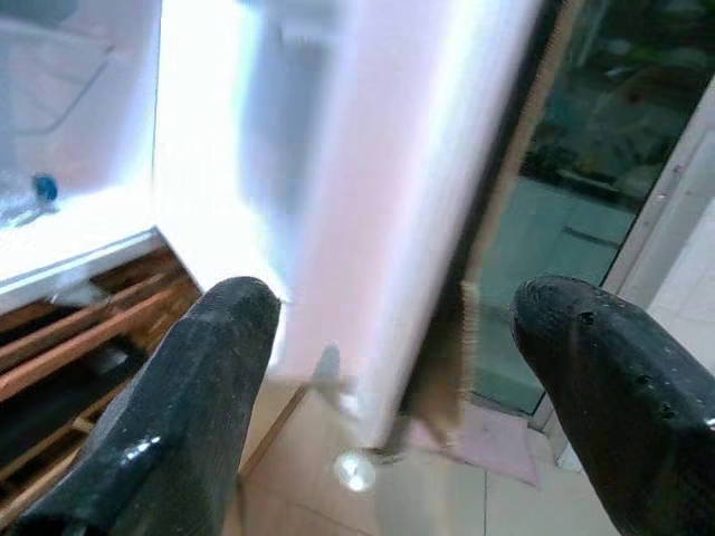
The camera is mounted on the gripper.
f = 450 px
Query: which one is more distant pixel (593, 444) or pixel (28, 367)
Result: pixel (28, 367)
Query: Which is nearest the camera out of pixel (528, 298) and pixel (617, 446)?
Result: pixel (617, 446)
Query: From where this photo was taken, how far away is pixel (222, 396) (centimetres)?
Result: 6.6 centimetres
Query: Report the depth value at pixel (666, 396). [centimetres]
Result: 6.1 centimetres
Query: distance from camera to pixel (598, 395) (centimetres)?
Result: 7.3 centimetres
